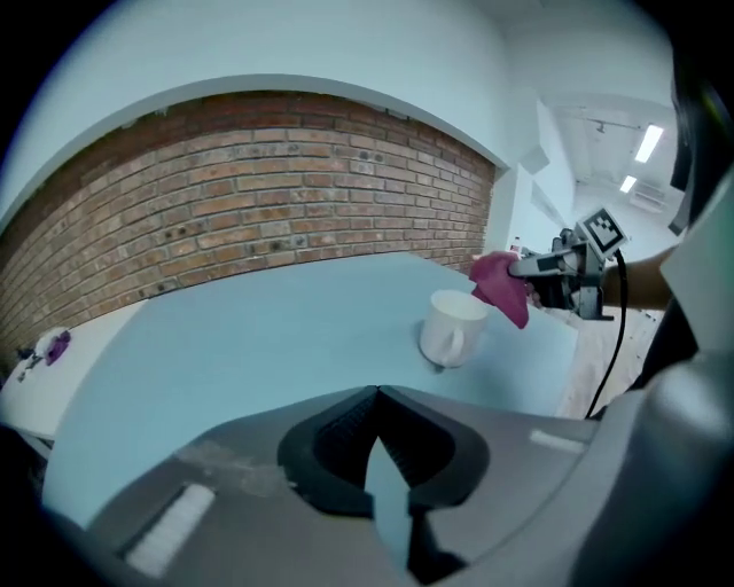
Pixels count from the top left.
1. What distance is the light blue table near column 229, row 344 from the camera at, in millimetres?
259 mm
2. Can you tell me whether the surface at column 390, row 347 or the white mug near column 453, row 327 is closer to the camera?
the white mug near column 453, row 327
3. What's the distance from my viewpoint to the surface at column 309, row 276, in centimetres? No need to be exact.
54 cm
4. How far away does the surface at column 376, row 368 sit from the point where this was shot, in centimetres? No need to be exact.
24 cm
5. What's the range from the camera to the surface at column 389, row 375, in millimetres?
230 mm
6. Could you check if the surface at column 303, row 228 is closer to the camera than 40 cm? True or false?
false
